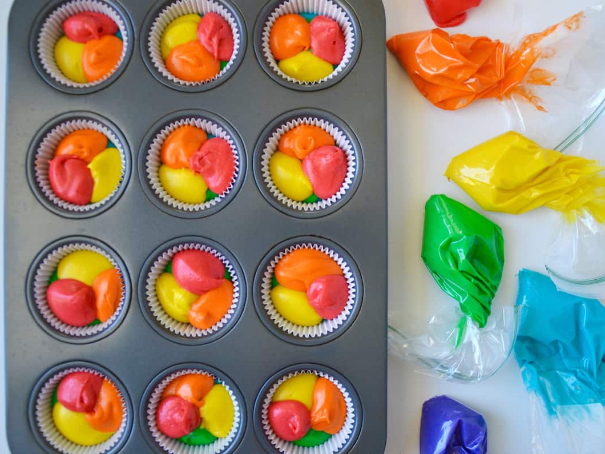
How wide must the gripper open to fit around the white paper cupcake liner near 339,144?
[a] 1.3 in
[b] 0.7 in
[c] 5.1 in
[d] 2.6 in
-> d
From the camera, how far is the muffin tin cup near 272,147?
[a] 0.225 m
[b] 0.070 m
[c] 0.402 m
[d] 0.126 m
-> c
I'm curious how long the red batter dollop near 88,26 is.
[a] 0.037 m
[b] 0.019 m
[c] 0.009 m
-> a
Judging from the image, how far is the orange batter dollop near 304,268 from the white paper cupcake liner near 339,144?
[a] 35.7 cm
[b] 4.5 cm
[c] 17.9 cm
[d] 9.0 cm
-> d
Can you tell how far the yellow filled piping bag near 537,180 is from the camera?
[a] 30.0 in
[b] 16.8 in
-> b
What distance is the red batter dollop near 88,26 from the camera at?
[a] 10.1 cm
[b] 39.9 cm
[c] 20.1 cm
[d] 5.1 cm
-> b
